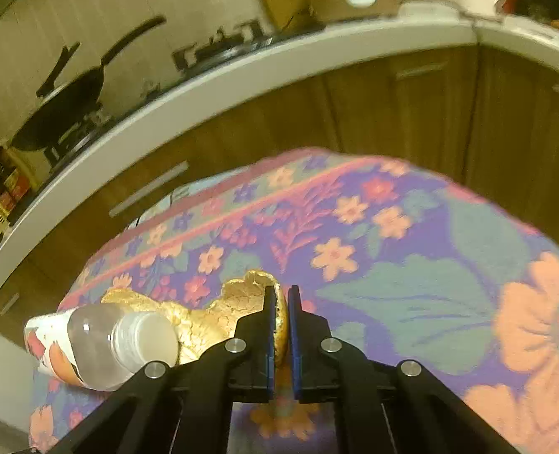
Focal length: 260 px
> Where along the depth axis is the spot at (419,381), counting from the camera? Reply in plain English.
It's about 57mm away.
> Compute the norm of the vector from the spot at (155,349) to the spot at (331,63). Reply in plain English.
Close to 379mm.
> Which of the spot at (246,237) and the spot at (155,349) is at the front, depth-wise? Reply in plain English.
The spot at (155,349) sits closer.
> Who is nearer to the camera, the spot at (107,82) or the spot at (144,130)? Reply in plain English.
I'd say the spot at (144,130).
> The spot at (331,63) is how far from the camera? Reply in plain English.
It's 306mm away.
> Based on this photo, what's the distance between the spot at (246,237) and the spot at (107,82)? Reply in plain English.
Estimated: 828mm.
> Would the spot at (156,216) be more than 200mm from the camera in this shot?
Yep
